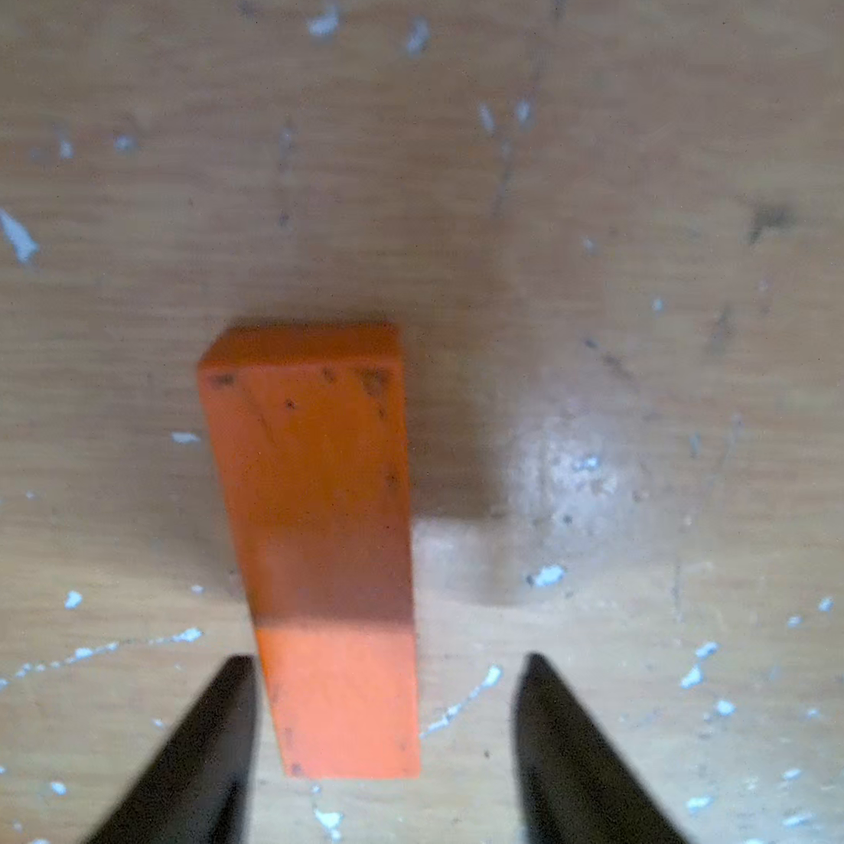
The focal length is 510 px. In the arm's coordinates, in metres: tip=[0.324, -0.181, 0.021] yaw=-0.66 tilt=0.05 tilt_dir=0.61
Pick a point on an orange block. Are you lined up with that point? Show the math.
Orange block: at (311, 500)
Going straight down, the gripper lands at: (376, 681)
Error right in the image ≈ -0.010 m
Error up in the image ≈ 0.039 m
Image right, in the arm's axes = (cos(yaw), sin(yaw)) = (cos(-0.66), sin(-0.66)) = (0.790, -0.613)
Image up, in the arm's axes = (-sin(yaw), cos(yaw)) = (0.613, 0.790)
Move = error right × image right + error up × image up = -0.010 × (0.790, -0.613) + 0.039 × (0.613, 0.790) = (0.016, 0.037) m
New position = tip + move = (0.324, -0.181) + (0.016, 0.037) = (0.340, -0.144) m
Distance to move = √(0.016² + 0.037²) = 0.040 m
Lined up (within 0.02 m)? 0.040 ≥ 0.02, so no
